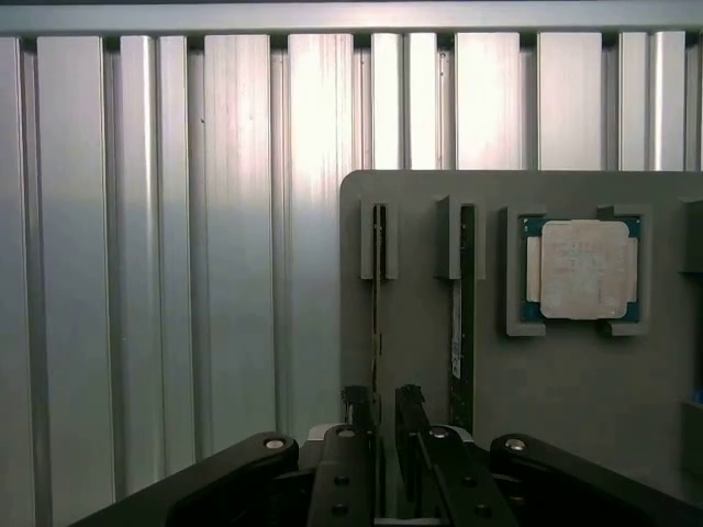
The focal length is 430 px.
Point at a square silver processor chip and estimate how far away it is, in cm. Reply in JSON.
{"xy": [587, 255], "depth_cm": 18.6}
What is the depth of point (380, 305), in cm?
19.5
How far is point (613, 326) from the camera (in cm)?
19.0
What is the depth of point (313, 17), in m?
0.205
